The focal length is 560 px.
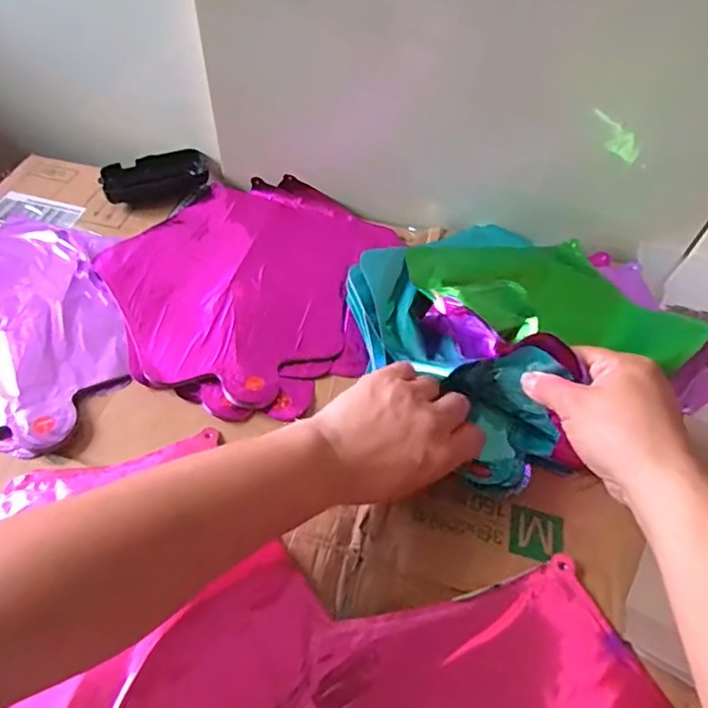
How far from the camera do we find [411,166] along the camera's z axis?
653mm

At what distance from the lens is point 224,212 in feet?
1.837

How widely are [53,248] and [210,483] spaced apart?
358 millimetres

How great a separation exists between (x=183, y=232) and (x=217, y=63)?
0.161m

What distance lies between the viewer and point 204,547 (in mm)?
285

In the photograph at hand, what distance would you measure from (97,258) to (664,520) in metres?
0.474

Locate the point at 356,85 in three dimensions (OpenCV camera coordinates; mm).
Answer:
(0, -303, 614)

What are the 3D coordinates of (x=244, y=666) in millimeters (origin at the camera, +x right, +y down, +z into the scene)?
(-67, 182, 334)

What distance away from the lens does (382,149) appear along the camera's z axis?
2.117 feet

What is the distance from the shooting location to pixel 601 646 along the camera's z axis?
0.354m

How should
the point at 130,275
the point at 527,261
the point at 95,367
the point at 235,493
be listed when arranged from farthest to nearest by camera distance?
the point at 527,261
the point at 130,275
the point at 95,367
the point at 235,493

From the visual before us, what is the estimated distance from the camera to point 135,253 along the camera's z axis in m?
0.507

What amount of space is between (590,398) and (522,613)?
5.28 inches

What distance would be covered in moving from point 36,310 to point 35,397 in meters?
0.094

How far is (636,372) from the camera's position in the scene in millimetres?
349

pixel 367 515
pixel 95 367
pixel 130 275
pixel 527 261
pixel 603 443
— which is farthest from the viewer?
pixel 527 261

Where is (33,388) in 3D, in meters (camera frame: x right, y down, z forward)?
(-0.254, 0.027, 0.413)

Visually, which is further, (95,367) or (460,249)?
(460,249)

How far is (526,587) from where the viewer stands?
366mm

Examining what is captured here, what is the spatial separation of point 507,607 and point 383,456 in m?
0.119

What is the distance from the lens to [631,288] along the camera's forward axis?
0.512 metres

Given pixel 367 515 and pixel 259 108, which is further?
pixel 259 108

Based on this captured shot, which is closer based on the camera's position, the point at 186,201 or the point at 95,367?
the point at 95,367
